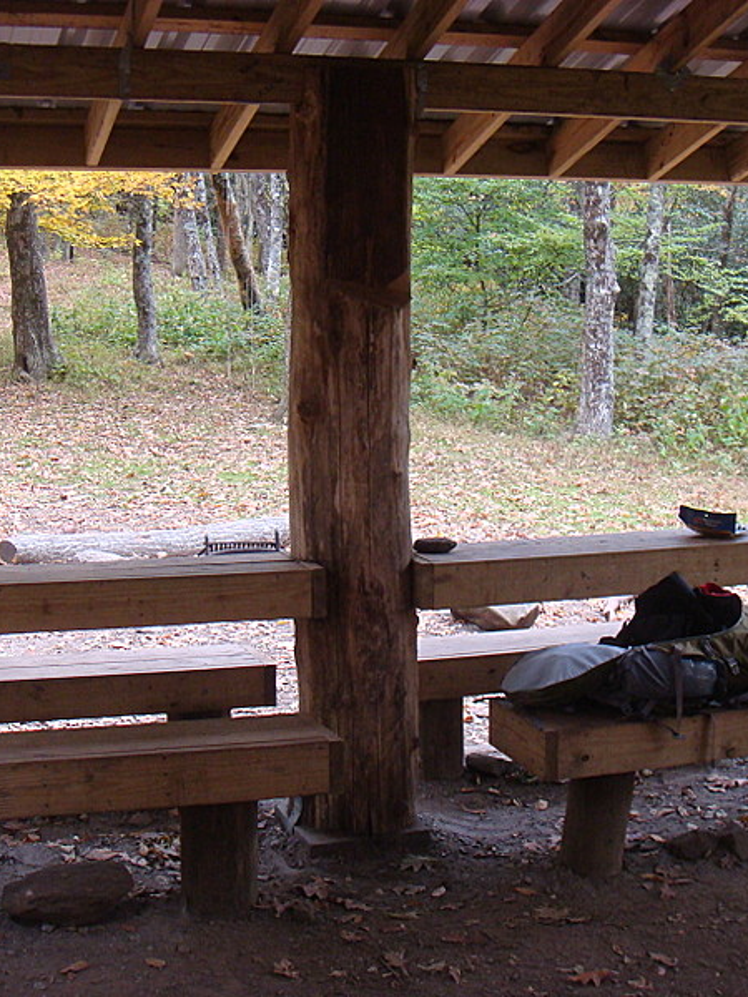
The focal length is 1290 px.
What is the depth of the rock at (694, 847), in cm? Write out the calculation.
Endpoints: (666, 851), (717, 840)
True span: about 21.8 cm
Span in the image = sqrt((717 - 666)^2 + (851 - 840)^2) = 52 px
Depth = focal length * true span / span in the image = 1290 * 21.8 / 52 = 540.8 cm
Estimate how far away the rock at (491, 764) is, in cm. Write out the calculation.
Endpoints: (464, 763), (524, 773)
True span: about 31.3 cm
Span in the image = sqrt((524 - 464)^2 + (773 - 763)^2) = 61 px
Depth = focal length * true span / span in the image = 1290 * 31.3 / 61 = 661.9 cm
